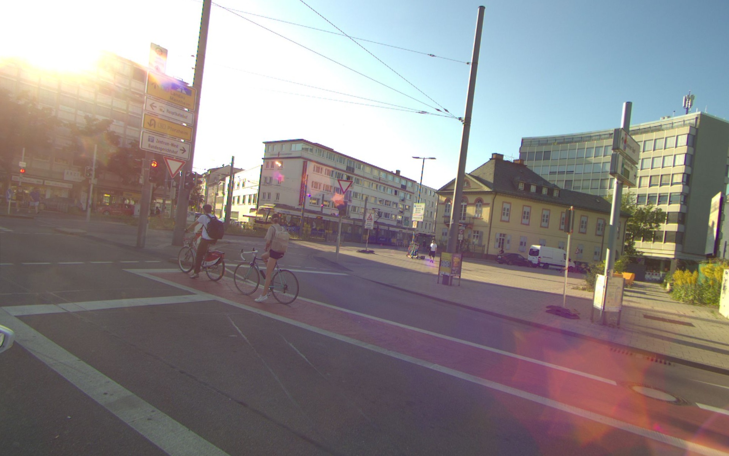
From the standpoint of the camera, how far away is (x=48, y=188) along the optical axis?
44186 millimetres

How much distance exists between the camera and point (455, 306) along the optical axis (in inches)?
416

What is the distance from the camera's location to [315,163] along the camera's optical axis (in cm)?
6809

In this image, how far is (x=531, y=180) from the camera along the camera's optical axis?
54.4 m

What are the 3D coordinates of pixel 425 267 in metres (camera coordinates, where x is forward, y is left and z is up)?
(24.60, -3.91, -1.85)

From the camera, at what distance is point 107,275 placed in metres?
7.99

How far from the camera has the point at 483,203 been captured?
51.4 meters

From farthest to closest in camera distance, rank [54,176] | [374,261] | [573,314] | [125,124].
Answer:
[125,124] > [54,176] > [374,261] > [573,314]

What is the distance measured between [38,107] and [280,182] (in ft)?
111

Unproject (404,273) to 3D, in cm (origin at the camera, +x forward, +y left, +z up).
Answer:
(1806, -183, -165)

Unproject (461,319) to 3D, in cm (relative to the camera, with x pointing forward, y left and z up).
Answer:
(869, -220, -181)

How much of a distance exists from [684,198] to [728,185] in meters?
11.1

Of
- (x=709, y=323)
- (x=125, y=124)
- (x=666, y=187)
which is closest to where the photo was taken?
(x=709, y=323)

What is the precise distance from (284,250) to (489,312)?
5.81 m

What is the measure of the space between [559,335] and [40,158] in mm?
53000

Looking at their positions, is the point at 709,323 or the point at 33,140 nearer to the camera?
the point at 709,323

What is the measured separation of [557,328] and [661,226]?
2916 inches

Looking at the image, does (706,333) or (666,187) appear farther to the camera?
(666,187)

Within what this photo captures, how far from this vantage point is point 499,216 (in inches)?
2010

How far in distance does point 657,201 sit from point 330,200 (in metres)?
59.1

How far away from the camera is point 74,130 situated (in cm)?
4094

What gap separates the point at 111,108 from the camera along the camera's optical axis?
159 ft

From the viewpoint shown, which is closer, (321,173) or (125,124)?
(125,124)
